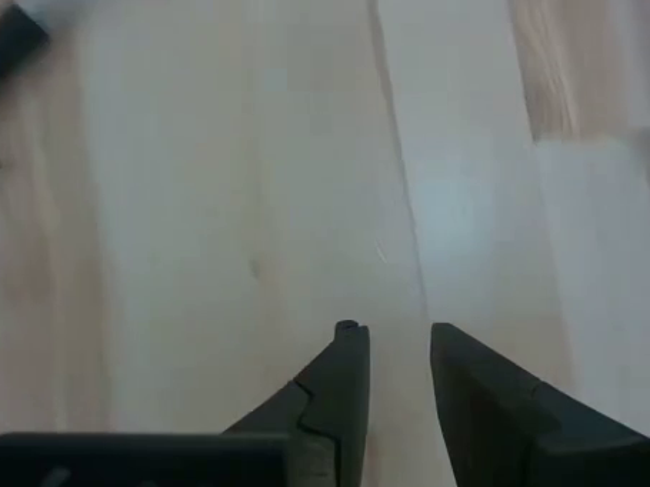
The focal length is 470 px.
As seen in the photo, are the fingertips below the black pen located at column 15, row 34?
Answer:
Yes.
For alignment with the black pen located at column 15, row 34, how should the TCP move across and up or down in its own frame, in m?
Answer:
Left 0.111 m / up 0.070 m.
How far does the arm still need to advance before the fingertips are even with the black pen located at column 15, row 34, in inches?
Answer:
Roughly 2.1 in.
